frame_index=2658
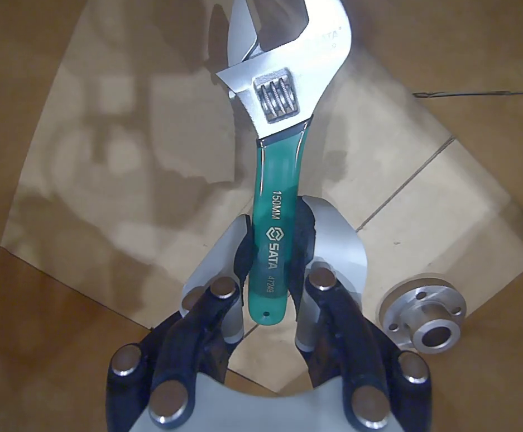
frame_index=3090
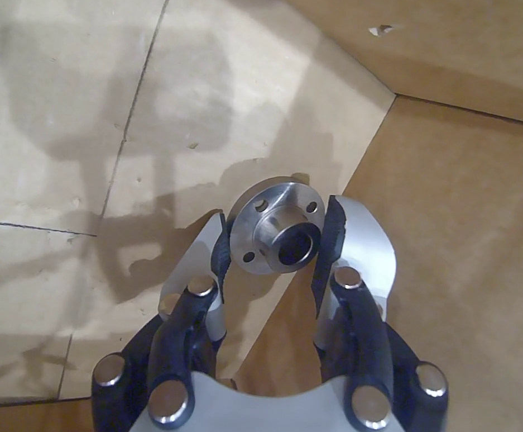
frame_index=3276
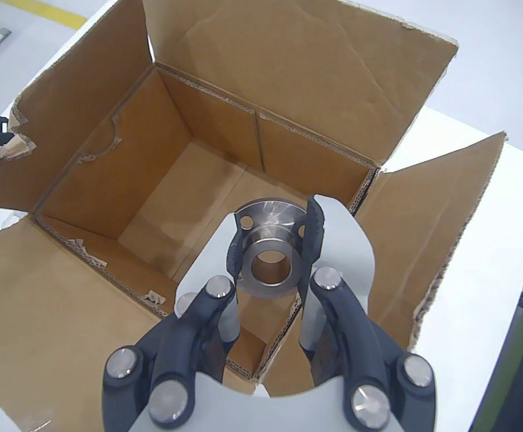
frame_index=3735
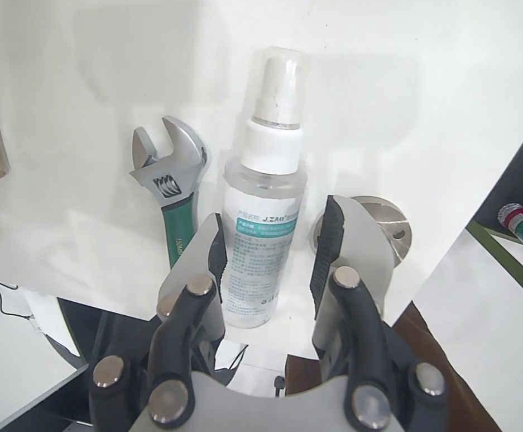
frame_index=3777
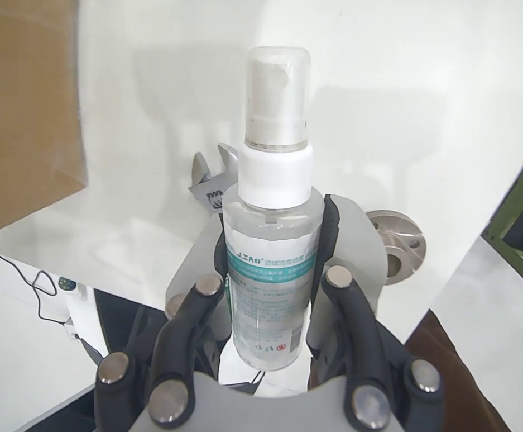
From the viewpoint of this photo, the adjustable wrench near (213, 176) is 185 millimeters away.
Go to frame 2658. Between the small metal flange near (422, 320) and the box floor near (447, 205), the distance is 72 millimeters.
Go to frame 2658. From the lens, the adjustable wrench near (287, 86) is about 95 millimeters away.
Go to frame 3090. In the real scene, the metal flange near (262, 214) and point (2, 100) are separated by 95 millimeters, point to point.
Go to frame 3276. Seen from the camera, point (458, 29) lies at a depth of 1254 millimeters.
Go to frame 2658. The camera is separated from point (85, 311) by 181 millimeters.
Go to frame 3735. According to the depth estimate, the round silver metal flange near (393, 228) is 147 millimeters from the camera.
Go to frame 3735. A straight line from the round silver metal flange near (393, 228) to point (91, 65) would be 179 millimeters long.
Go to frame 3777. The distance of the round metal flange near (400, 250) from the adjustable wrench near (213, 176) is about 132 millimeters.
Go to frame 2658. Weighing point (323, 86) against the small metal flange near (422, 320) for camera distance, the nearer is point (323, 86).
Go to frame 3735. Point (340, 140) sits 133 millimeters from the camera.
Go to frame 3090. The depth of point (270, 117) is 114 millimeters.
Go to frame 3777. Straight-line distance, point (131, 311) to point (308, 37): 831 millimeters.
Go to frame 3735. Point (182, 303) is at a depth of 83 millimeters.
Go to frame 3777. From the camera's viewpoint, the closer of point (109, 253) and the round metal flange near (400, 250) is the round metal flange near (400, 250).
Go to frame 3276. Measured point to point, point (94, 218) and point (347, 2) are 377 millimeters apart.
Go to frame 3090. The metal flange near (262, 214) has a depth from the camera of 122 millimeters.
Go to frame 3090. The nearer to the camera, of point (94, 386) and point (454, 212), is point (94, 386).
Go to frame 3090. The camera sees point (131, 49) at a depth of 86 millimeters.
